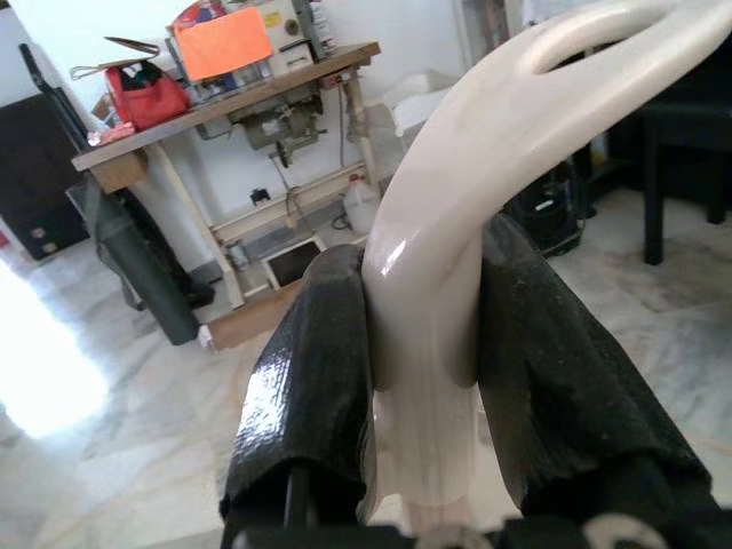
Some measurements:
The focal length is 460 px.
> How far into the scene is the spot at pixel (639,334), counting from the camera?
The depth is 107.9 centimeters.
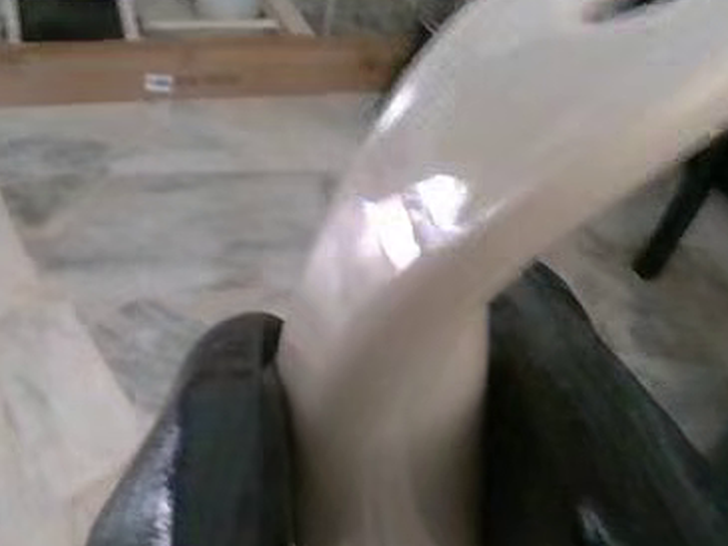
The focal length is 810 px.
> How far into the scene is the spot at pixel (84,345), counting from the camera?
The depth is 103.8 centimeters.
